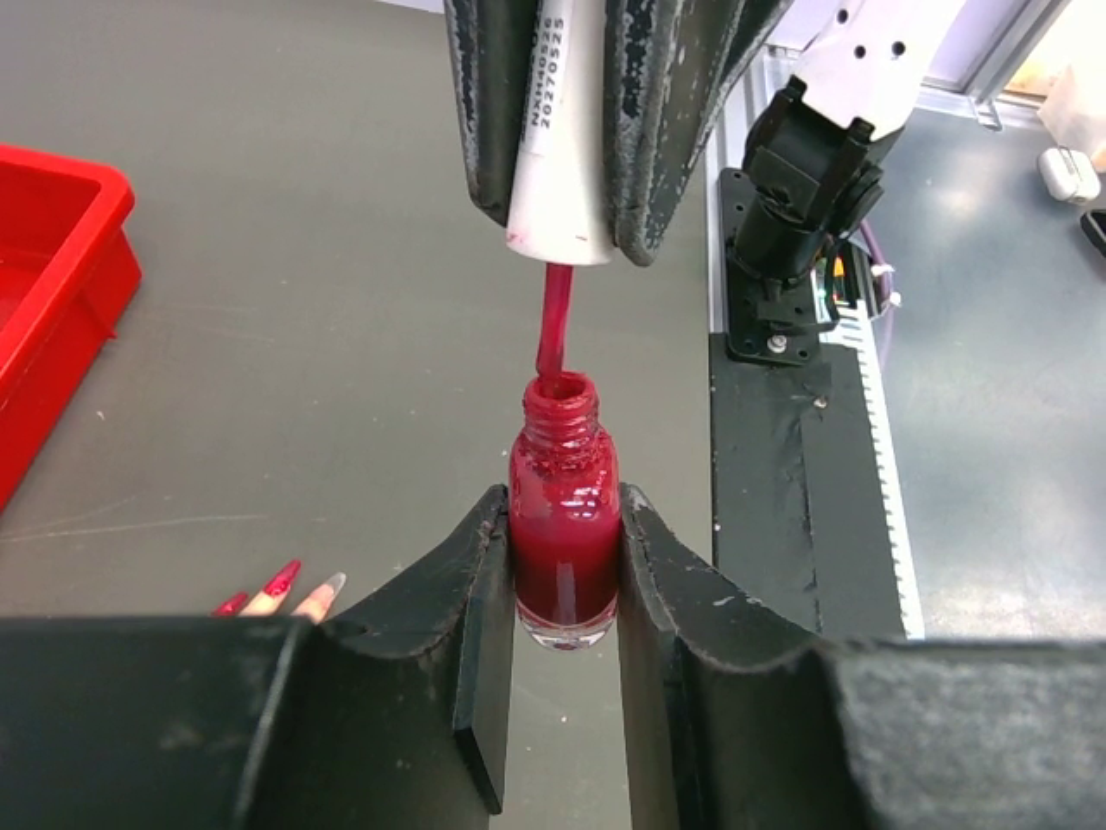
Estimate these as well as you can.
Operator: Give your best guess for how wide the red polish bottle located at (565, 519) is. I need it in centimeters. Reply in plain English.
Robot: Somewhere near 1.8 centimetres.
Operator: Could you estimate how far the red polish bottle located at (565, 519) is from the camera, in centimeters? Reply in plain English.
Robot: Roughly 11.0 centimetres from the viewpoint.
